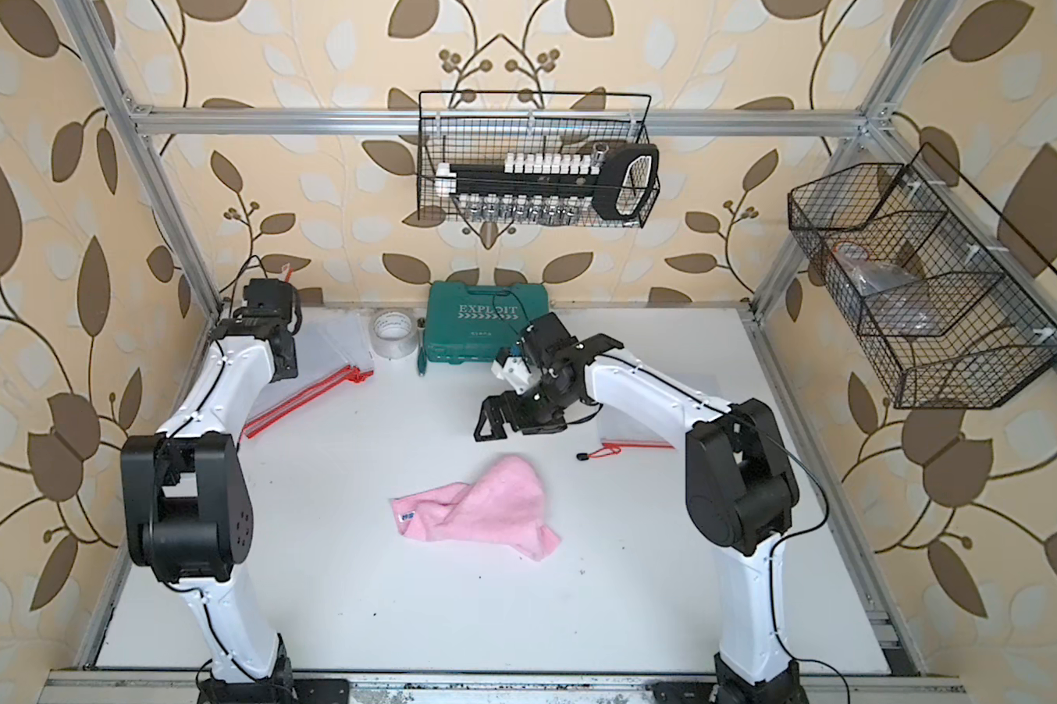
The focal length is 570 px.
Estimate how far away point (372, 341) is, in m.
1.138
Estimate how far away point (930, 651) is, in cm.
83.2
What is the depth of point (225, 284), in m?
1.237
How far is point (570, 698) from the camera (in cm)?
76.6
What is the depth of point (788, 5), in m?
0.814
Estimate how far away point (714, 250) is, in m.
1.156
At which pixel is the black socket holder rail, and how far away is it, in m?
(524, 187), 0.860 m
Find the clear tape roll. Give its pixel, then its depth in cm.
(393, 334), 116.8 cm
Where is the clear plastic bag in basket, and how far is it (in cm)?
(897, 301), 71.3 cm
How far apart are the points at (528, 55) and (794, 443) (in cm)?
80.1
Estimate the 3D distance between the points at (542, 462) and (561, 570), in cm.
17.6
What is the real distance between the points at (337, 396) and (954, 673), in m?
1.019
